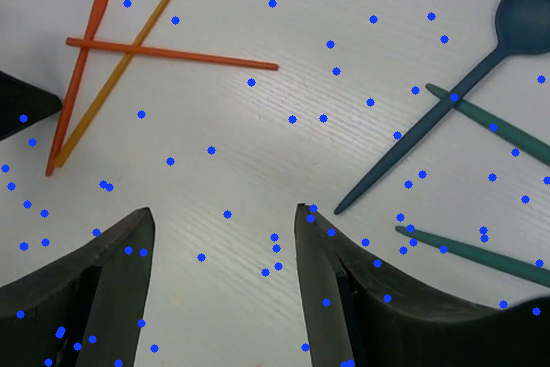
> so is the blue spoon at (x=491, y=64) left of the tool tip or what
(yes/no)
no
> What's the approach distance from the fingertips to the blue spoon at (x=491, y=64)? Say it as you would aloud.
twelve centimetres
